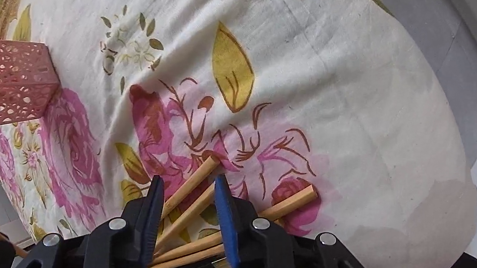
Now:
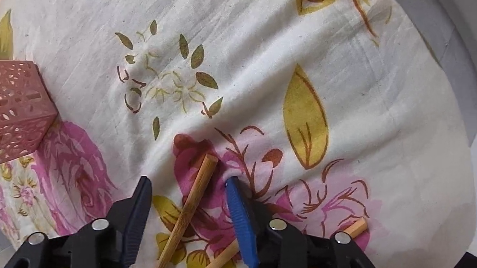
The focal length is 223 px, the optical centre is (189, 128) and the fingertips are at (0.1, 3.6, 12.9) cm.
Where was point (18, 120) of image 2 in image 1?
[27, 84]
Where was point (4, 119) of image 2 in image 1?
[16, 81]
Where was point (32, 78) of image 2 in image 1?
[43, 56]
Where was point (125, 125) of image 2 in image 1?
[102, 85]
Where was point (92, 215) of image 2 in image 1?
[77, 168]
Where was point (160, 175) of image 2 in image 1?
[122, 123]
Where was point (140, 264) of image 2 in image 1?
[110, 214]
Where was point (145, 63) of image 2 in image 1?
[117, 36]
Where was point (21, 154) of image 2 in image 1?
[28, 118]
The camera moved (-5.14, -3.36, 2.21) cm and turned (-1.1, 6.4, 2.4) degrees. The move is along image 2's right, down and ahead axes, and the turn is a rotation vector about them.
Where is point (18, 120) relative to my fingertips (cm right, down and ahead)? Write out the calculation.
Same point in image 1: (27, 84)
Lens distortion: too large to triangulate
Depth ≈ 13.1 cm
Right of the camera ≈ -12.9 cm
Down from the camera ≈ -0.6 cm
Offset = (right, down, depth) − fingertips = (-12.9, -0.6, 13.1) − (0.1, 3.6, 12.9) = (-13.0, -4.2, 0.2) cm
If I closed now, would that point be between the fingertips? no
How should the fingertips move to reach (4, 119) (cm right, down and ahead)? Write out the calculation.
Same point in image 1: (16, 81)
Lens distortion: too large to triangulate
Depth ≈ 11.9 cm
Right of the camera ≈ -13.4 cm
Down from the camera ≈ -0.6 cm
Offset = (right, down, depth) − fingertips = (-13.4, -0.6, 11.9) − (0.1, 3.6, 12.9) = (-13.5, -4.2, -1.0) cm
If I closed now, would that point be between the fingertips? no
